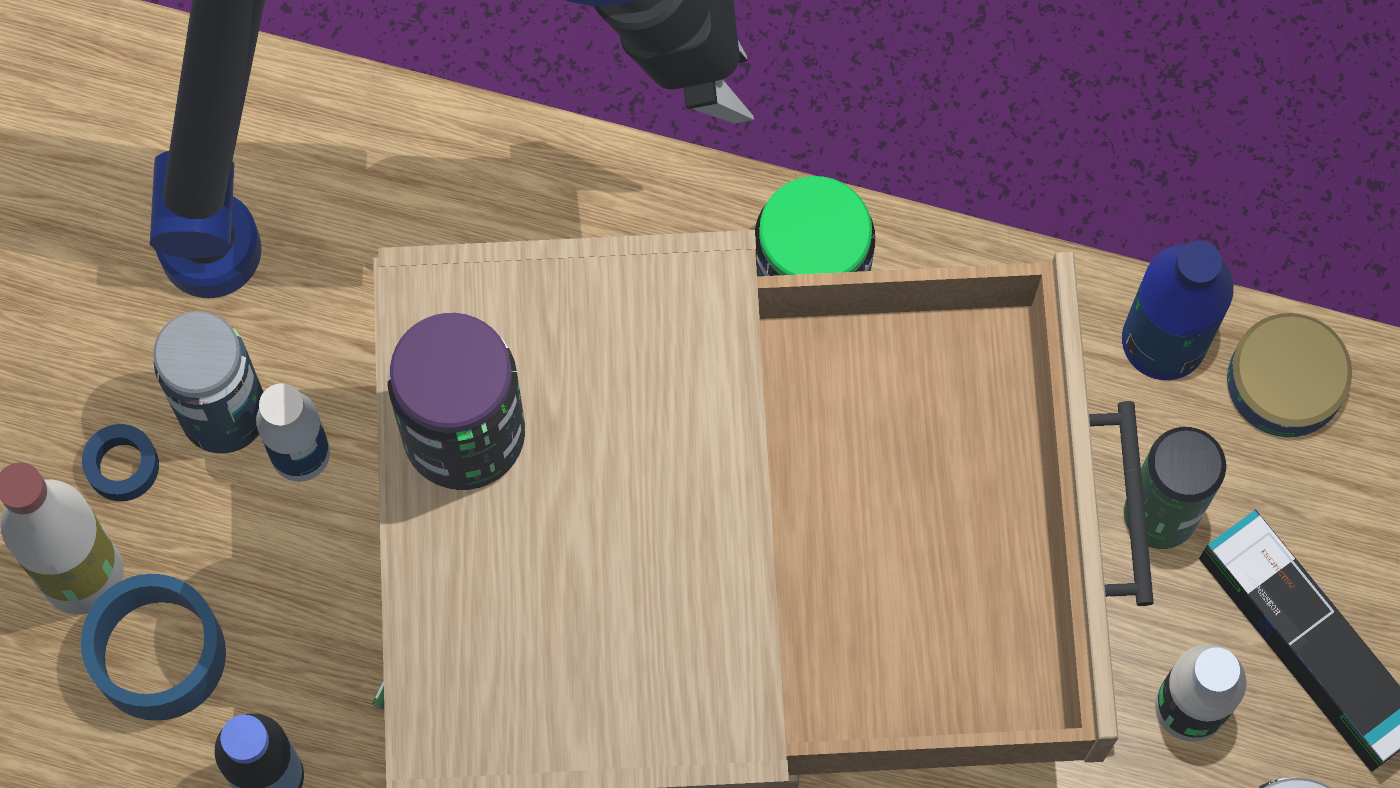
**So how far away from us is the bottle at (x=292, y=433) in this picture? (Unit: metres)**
2.26

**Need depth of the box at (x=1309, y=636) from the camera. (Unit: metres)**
2.28

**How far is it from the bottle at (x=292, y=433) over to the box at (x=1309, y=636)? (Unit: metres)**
0.72

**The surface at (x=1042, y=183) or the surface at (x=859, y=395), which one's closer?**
surface at (x=859, y=395)

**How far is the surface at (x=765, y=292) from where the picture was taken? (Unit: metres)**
2.12

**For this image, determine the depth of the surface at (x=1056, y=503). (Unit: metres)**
2.10

